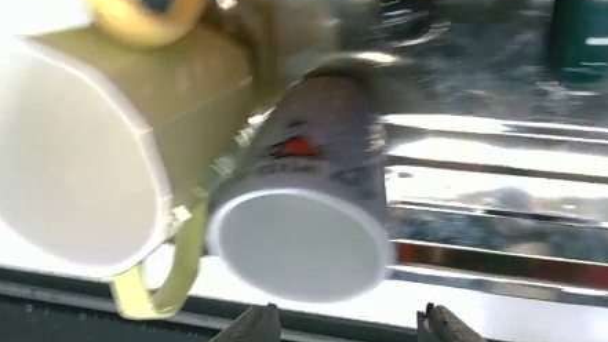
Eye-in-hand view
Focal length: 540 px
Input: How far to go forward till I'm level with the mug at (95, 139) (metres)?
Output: 0.055
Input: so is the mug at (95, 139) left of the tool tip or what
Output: yes
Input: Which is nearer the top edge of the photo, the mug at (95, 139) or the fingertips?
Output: the mug at (95, 139)
